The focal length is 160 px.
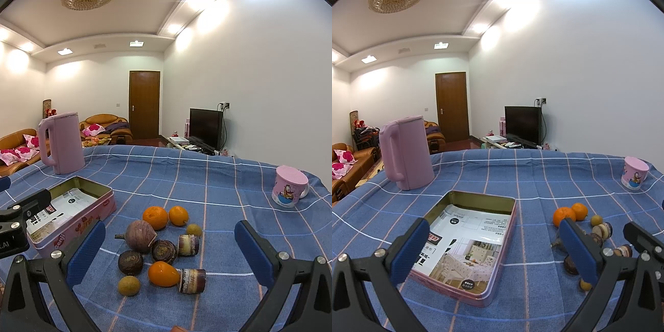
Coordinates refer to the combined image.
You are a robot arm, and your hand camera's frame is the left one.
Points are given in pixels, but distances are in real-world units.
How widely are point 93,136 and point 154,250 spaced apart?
3345 millimetres

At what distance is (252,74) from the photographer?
1121mm

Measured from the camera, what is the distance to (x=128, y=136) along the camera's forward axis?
133.12 inches

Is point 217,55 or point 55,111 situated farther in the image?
point 55,111

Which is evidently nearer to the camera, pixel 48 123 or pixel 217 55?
pixel 48 123

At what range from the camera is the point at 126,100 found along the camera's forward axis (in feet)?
13.256

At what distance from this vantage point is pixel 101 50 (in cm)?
324.5

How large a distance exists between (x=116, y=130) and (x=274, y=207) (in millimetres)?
3480

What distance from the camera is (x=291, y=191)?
293 mm

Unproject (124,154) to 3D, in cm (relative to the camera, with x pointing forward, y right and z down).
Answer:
(54.8, -14.8, -4.2)

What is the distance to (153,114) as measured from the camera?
173.49 inches

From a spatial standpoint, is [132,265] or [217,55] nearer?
[132,265]

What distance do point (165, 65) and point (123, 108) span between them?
171.6cm

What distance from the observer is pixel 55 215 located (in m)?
0.271

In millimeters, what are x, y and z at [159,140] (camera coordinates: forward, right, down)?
(4464, -187, -729)

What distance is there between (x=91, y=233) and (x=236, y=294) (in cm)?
19.4

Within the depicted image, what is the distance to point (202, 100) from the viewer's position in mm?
2141
